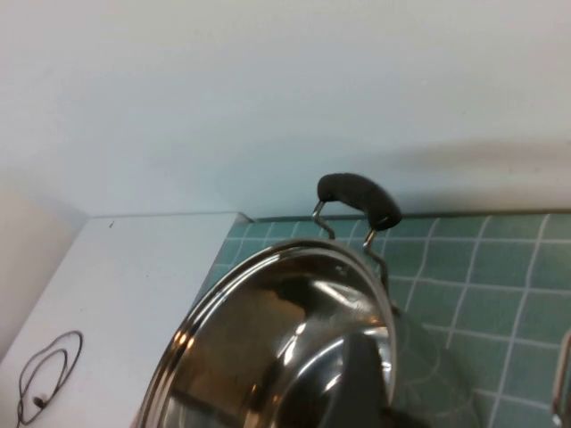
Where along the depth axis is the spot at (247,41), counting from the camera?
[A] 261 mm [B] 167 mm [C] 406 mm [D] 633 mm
C
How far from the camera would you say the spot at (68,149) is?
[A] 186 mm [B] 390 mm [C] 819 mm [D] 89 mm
C
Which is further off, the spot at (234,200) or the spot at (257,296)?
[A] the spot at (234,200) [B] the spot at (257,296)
A
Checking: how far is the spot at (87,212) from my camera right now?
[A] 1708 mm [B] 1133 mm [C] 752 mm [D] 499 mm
B
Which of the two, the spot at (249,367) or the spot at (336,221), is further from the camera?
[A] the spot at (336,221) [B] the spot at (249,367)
A
